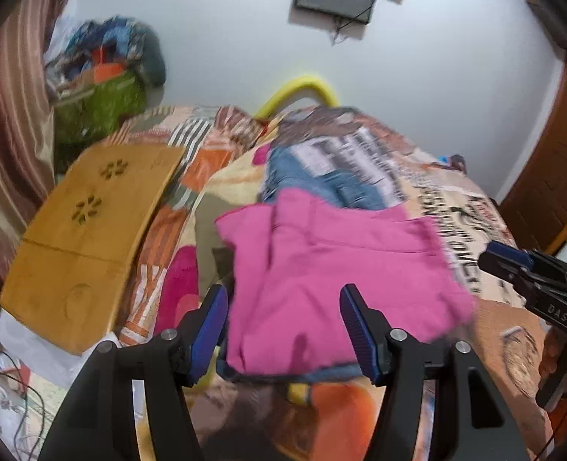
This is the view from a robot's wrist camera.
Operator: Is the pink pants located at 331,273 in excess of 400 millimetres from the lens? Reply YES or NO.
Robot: NO
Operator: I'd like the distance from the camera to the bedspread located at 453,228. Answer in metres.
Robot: 0.385 metres
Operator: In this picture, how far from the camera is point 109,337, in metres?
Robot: 0.196 metres
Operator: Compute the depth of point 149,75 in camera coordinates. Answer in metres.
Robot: 0.941 metres
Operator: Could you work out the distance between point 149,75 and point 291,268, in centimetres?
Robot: 140.9 centimetres
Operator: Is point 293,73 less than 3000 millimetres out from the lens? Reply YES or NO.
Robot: YES
